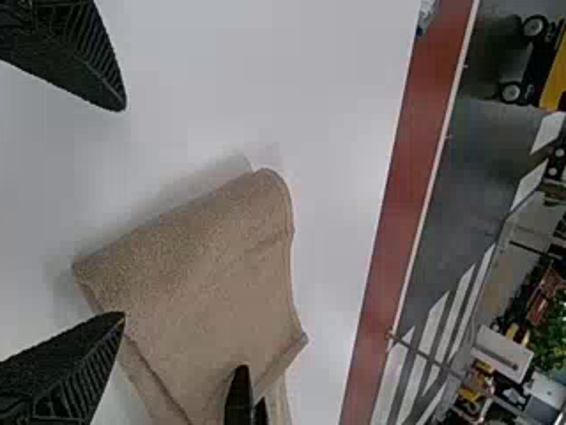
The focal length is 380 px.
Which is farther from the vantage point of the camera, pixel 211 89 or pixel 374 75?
pixel 374 75

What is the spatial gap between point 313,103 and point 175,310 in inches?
9.19

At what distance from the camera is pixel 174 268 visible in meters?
0.295

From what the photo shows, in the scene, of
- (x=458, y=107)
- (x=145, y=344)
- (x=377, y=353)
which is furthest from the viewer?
(x=377, y=353)

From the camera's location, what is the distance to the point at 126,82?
0.793 feet

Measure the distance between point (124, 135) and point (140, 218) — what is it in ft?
0.210

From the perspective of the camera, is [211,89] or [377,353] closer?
[211,89]

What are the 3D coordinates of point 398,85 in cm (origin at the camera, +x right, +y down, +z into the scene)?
(14.8, -16.2, 49.0)

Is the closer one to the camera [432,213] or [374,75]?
[374,75]

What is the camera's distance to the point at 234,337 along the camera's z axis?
39.4 cm

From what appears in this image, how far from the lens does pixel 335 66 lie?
38.6cm

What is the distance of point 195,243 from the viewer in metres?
0.303

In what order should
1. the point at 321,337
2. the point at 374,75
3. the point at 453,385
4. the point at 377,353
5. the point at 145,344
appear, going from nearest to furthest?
the point at 145,344 → the point at 374,75 → the point at 321,337 → the point at 377,353 → the point at 453,385

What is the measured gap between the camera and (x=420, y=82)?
2.312 metres

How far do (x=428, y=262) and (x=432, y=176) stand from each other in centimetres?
107.5

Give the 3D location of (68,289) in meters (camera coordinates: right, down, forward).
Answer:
(-0.149, 0.053, 0.262)

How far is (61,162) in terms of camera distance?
0.758 feet

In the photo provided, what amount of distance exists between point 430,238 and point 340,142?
3.375 meters

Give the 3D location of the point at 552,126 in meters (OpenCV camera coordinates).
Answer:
(4.420, -1.408, 6.256)

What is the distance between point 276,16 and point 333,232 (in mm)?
273

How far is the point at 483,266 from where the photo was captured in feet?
19.239

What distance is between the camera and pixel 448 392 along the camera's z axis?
7186 millimetres

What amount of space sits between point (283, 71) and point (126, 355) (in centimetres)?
26.9
